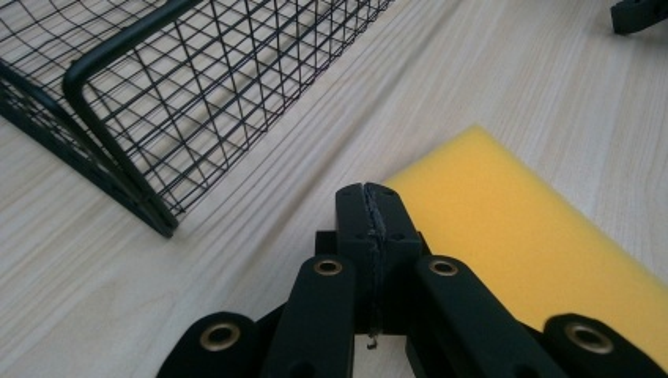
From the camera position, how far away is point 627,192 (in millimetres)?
163

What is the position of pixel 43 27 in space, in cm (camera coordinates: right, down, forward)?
(-16.2, -9.0, 18.9)

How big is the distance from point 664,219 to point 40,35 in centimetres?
33.0

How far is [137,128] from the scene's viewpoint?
0.16 meters

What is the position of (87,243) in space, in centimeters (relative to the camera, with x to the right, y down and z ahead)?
(-9.8, 2.1, 13.5)

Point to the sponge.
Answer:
(520, 237)

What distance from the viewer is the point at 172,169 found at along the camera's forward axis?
0.15 meters

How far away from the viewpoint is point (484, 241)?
128 mm

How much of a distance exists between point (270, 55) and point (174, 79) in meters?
0.05

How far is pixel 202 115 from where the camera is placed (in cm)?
16.7

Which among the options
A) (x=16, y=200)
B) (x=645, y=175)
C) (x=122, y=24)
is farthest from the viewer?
(x=122, y=24)

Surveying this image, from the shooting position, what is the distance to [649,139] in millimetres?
180

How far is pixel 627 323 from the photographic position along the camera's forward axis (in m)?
0.11

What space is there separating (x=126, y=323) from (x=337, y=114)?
0.13 meters

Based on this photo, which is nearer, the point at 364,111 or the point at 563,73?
the point at 364,111

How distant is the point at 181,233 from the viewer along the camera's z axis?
139mm

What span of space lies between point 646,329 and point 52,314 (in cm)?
19.8

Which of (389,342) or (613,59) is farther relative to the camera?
(613,59)
